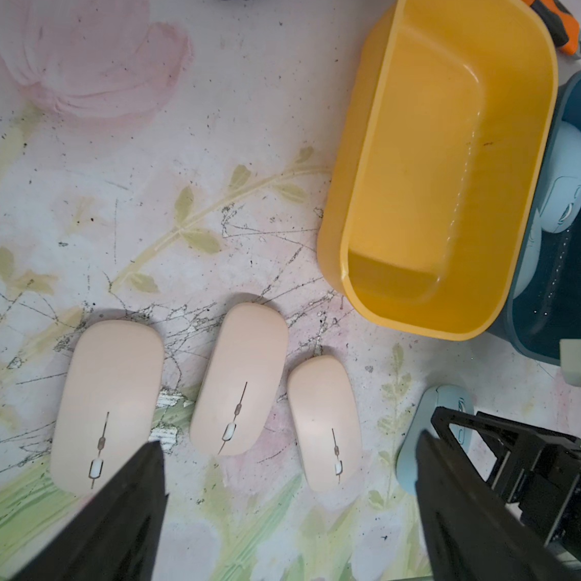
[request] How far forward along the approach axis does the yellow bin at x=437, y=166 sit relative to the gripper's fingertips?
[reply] ~26.2 centimeters.
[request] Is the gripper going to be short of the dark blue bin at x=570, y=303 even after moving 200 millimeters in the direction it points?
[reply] Yes.
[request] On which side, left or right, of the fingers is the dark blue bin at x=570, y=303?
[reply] Right.
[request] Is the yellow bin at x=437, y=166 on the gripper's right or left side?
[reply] Right.
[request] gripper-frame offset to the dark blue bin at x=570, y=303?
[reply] 30.6 centimeters right, 11.6 centimeters down and 25.7 centimeters forward.
